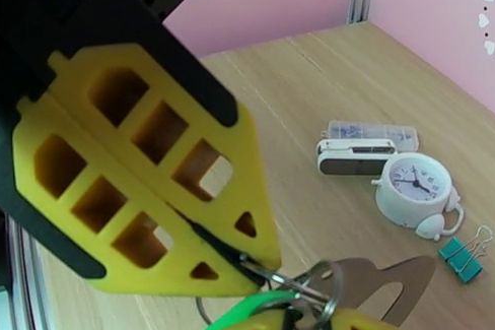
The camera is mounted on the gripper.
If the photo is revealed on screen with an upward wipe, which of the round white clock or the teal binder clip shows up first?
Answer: the teal binder clip
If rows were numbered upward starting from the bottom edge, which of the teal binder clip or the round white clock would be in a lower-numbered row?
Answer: the teal binder clip
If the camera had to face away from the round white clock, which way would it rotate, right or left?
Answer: left
